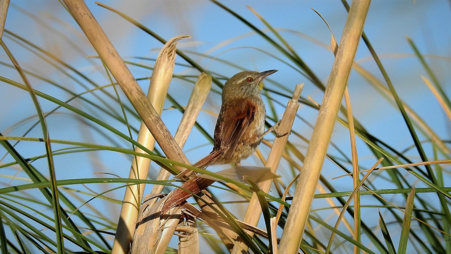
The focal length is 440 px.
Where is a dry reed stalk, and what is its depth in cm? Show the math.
Location: (187, 119)
Endpoints: (155, 201), (207, 74)
Span in the image = √((207 - 155)² + (201 - 74)²) = 137 px
True span ≈ 8.2 cm
Depth = focal length × true span / span in the image = 440 × 8.2 / 137 = 26.3 cm
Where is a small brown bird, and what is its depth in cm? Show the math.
Location: (239, 120)
Endpoints: (224, 163), (256, 72)
Span in the image = √((256 - 224)² + (163 - 72)²) = 96 px
True span ≈ 7.4 cm
Depth = focal length × true span / span in the image = 440 × 7.4 / 96 = 33.9 cm
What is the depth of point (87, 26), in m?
0.191
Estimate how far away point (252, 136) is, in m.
0.330
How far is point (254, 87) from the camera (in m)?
0.404
